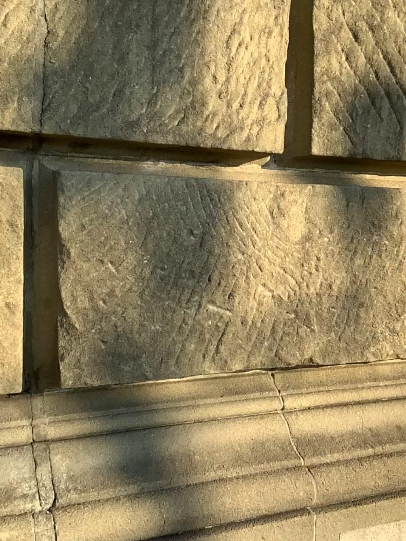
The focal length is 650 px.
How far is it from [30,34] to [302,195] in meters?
0.71

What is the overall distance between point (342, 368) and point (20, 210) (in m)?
0.92

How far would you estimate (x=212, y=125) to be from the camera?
55.3 inches

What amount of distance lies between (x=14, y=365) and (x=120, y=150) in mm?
502

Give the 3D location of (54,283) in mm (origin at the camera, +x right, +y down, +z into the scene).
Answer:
(-297, 26, 1295)

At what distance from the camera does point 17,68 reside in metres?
1.22

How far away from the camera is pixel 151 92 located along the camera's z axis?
4.41 ft

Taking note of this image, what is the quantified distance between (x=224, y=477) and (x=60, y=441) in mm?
359

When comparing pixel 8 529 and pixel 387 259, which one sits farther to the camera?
pixel 387 259

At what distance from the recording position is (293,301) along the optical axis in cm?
154

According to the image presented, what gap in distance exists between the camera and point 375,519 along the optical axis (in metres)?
1.57

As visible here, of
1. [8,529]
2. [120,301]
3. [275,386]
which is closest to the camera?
[8,529]

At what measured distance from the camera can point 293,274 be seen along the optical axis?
5.03ft

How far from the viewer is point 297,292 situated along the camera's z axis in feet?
5.05

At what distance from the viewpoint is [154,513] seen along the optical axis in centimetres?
132

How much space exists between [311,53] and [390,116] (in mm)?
268

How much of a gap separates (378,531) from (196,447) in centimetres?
52

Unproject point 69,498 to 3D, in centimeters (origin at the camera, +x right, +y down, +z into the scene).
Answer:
(-26, 44, 127)

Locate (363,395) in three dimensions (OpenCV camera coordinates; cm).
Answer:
(42, 33, 171)

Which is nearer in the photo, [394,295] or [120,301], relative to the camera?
[120,301]

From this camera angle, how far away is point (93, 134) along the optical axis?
1.30 metres

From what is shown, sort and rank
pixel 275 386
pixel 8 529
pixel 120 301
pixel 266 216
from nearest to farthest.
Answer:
pixel 8 529 < pixel 120 301 < pixel 266 216 < pixel 275 386
